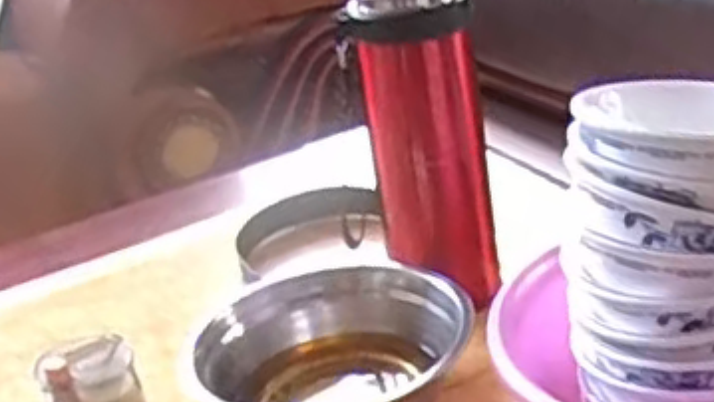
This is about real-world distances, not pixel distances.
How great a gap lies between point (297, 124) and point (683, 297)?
5.104ft

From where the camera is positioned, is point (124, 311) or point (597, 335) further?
point (124, 311)

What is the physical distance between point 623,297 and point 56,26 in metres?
1.449

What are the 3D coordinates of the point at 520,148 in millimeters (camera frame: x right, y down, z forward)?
(382, -124, 2639)

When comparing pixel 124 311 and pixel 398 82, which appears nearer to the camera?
pixel 398 82

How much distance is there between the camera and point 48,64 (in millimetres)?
1850

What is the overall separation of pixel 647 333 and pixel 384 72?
0.857 feet

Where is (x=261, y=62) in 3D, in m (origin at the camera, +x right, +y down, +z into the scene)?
(-0.160, -0.233, 1.939)

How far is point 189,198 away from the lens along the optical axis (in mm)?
1066

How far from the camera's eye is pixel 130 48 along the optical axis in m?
1.837

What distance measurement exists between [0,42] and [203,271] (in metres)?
1.338

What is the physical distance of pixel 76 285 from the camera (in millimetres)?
918

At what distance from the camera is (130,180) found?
6.287 ft

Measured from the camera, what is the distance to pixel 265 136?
1.994 metres

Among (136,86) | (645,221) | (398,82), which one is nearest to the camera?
(645,221)

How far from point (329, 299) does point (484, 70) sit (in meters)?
1.962

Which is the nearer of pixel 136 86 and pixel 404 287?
pixel 404 287

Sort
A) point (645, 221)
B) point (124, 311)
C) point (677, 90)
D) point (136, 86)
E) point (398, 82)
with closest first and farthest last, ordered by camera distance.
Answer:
1. point (645, 221)
2. point (677, 90)
3. point (398, 82)
4. point (124, 311)
5. point (136, 86)

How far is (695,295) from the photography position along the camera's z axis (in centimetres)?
48.9

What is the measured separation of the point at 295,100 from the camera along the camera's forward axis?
6.543 feet

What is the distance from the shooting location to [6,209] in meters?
1.811

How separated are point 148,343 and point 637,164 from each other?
459mm

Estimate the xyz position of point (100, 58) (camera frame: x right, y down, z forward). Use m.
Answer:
(-0.402, -0.223, 1.824)
